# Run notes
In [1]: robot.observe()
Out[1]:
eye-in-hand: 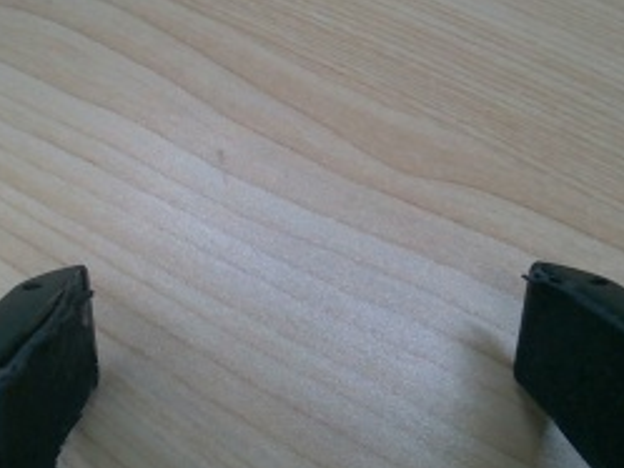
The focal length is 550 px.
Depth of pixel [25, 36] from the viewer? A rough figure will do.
About 6 inches from the camera.
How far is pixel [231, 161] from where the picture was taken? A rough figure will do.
Approximately 5 inches.
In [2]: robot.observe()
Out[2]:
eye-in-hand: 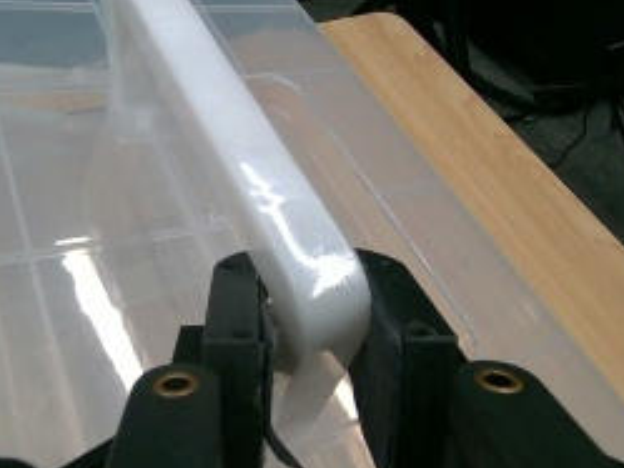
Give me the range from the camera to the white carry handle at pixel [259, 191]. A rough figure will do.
It's roughly 4 inches from the lens.
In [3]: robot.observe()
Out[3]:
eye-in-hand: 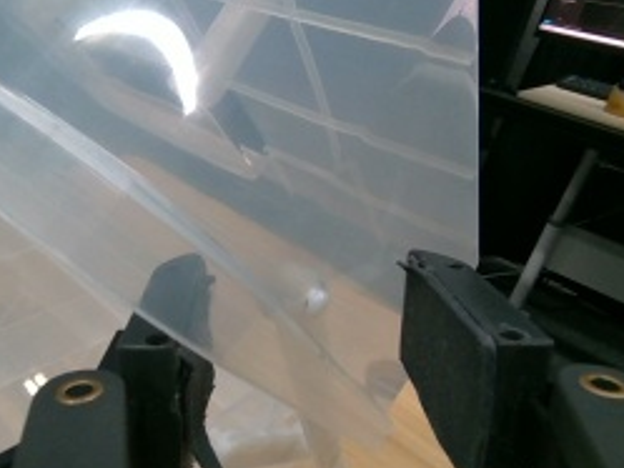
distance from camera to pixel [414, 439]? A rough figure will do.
Estimated at 14 inches.
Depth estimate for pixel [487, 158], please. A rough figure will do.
It's roughly 76 inches from the lens.
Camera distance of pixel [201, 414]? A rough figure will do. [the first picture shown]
4 inches or so.
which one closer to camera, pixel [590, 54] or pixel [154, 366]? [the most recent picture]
pixel [154, 366]
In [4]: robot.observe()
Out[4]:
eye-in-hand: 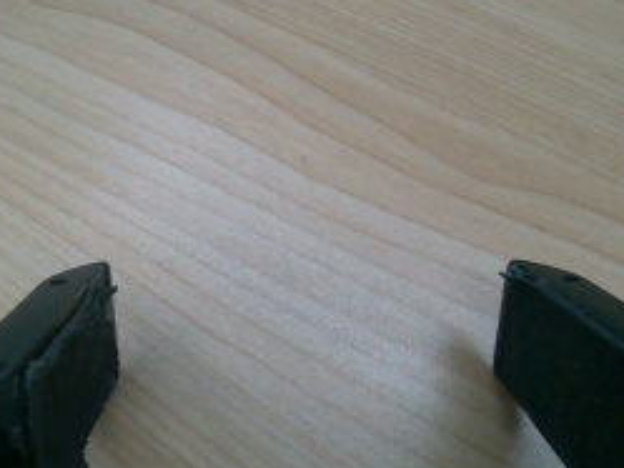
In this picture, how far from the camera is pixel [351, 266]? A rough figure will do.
Estimated at 5 inches.
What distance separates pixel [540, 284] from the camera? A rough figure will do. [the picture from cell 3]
Close to 79 inches.
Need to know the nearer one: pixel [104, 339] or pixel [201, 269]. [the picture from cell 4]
The nearer one is pixel [104, 339].
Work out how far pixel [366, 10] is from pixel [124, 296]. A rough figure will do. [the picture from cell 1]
approx 4 inches
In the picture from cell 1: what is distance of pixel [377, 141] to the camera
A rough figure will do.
It's roughly 5 inches from the lens.
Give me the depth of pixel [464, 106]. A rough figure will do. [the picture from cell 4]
I'd say 6 inches.
